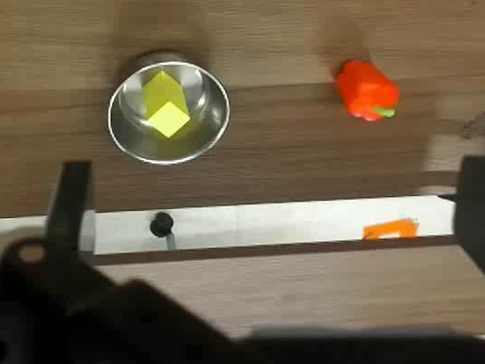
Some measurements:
**Question:** If this picture were projected onto a screen, which side would the yellow block near (x=166, y=104) be on for the audience in front: left or right?
(a) right (b) left
**Answer:** b

**Question:** If the yellow block near (x=166, y=104) gets towed away from the middle of the image, which side goes first, right or left?
(a) right (b) left
**Answer:** b

